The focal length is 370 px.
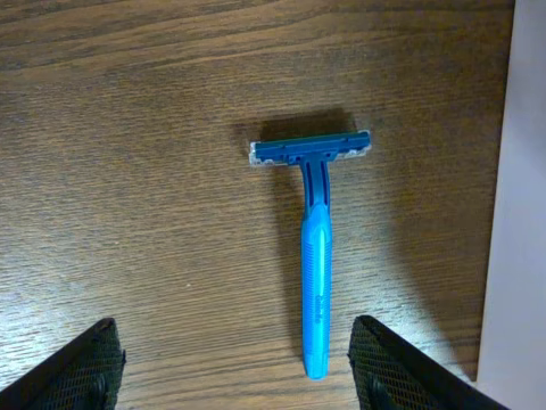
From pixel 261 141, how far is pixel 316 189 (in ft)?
0.093

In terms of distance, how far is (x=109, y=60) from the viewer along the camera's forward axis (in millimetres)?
123

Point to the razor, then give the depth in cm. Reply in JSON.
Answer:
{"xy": [314, 284], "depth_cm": 14.8}

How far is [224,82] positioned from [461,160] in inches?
3.86

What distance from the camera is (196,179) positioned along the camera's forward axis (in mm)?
142

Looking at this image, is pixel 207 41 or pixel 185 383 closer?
pixel 207 41

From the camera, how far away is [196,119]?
13.5 centimetres

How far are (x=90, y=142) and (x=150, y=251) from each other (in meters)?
0.049

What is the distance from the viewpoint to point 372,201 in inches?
6.11

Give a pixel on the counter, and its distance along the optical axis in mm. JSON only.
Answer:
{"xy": [46, 171], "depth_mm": 133}

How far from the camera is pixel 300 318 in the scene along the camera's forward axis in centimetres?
17.2

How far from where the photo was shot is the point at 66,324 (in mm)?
158

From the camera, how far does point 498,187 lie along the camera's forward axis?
158 millimetres

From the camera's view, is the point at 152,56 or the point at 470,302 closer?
the point at 152,56

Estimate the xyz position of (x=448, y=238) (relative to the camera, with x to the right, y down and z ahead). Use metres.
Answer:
(0.075, 0.014, 0.166)

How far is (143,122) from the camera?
0.132 metres

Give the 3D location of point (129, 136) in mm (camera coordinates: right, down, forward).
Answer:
(-54, -26, 133)

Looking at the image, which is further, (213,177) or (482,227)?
(482,227)

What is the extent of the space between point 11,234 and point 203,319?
3.46 inches
